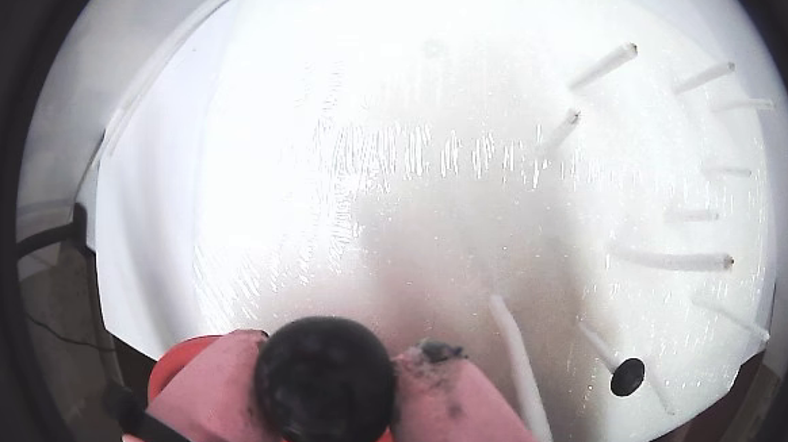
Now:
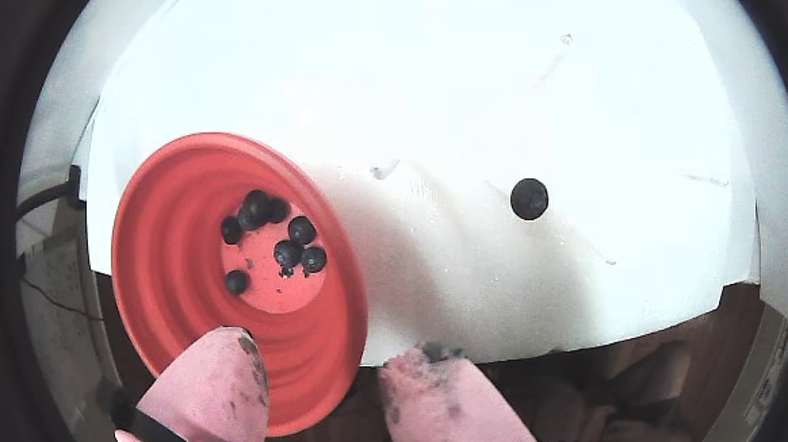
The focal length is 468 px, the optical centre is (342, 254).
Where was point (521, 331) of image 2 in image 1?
out of view
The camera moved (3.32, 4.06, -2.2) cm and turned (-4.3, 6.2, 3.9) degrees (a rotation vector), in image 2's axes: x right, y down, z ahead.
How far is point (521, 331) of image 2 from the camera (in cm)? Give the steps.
Same point in image 1: out of view, so can't triangulate
Depth ~ 14.0 cm
